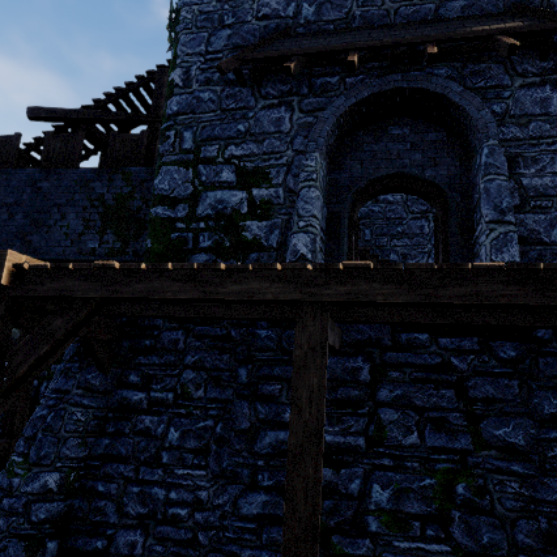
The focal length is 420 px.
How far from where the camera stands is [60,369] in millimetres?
7378

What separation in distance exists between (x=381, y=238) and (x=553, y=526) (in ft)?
37.4

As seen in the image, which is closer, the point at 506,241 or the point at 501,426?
the point at 501,426

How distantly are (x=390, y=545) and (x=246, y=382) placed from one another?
308 cm

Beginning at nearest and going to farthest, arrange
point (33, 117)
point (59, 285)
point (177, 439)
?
1. point (59, 285)
2. point (177, 439)
3. point (33, 117)

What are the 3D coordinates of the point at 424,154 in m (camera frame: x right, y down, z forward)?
(2.93, -2.45, 8.31)

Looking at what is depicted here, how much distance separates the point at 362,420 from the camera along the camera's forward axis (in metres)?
6.04

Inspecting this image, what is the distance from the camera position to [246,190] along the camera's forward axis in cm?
815

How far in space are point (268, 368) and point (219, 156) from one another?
4380 mm

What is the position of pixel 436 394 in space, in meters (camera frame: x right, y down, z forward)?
(2.35, 1.72, 5.99)

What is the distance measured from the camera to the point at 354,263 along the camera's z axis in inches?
166

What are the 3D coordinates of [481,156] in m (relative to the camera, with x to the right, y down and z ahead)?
(3.52, -2.09, 7.11)

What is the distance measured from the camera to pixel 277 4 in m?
9.06

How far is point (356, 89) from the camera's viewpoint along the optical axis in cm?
799

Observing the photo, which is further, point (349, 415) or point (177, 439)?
point (177, 439)

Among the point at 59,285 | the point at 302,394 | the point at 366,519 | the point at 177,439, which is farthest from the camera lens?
the point at 177,439

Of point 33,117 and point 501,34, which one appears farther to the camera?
point 33,117

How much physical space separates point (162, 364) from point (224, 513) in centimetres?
257

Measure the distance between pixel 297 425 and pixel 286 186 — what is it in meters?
5.02

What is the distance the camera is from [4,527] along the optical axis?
6180 mm

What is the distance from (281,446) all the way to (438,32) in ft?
24.6

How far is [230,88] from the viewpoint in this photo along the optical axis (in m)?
8.83

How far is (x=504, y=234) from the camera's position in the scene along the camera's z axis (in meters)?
6.52
